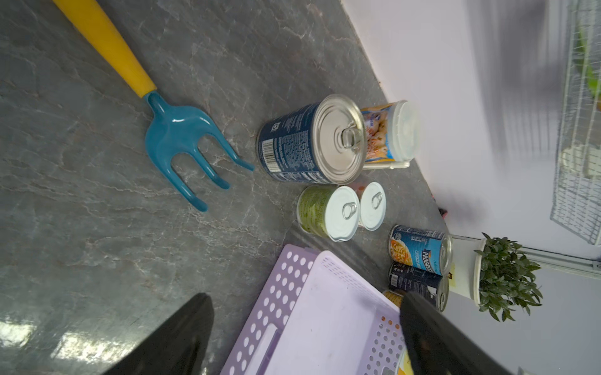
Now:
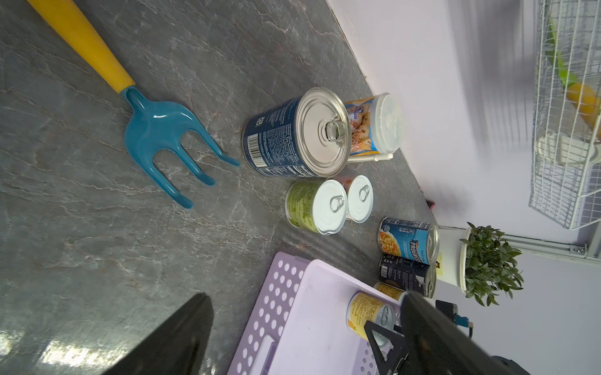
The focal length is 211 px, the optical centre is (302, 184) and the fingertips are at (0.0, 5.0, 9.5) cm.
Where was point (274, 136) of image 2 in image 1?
[289, 142]
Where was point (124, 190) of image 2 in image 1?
[143, 191]
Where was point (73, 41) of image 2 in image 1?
[101, 47]
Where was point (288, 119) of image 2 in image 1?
[305, 125]
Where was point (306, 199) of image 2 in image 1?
[319, 205]
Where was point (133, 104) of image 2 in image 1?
[154, 108]
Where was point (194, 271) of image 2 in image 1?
[207, 274]
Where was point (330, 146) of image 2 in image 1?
[345, 153]
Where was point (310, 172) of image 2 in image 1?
[325, 178]
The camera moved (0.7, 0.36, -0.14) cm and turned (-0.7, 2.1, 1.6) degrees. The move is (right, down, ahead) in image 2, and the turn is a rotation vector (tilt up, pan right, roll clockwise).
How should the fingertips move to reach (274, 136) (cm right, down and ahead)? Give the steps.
Same point in image 1: (289, 142)
Lens distortion: small
Corrected for the turn = (289, 142) rotated by (0.7, -2.1, -1.6) degrees = (280, 140)
Parallax in x = 280 - 274 = 6 px, too small to triangulate
Depth by eye ≈ 21.7 cm
Right of the camera ≈ -3.0 cm
Down from the camera ≈ -4.7 cm
Offset = (right, down, depth) - fingertips = (-3.0, -4.7, 21.7) - (0.0, 5.0, 9.5) = (-3.0, -9.7, 12.2) cm
If I closed now, would that point be between the fingertips? no
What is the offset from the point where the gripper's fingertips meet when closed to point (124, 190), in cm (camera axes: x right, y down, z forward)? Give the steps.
Same point in image 1: (143, 191)
Lens distortion: small
Corrected for the turn = (143, 191) rotated by (0.7, -2.1, -1.6) degrees = (131, 193)
Parallax in x = 131 - 124 = 7 px, too small to triangulate
Depth by eye ≈ 19.6 cm
Right of the camera = (x - centre x) · depth / focal length = (124 - 302) · 19.6 / 211 = -16.5 cm
Down from the camera = (y - centre y) · depth / focal length = (190 - 184) · 19.6 / 211 = 0.6 cm
Offset = (right, down, depth) - fingertips = (-16.5, 0.6, 19.6) - (0.0, 5.0, 9.5) = (-16.5, -4.4, 10.1) cm
If I closed now, would that point be between the fingertips? no
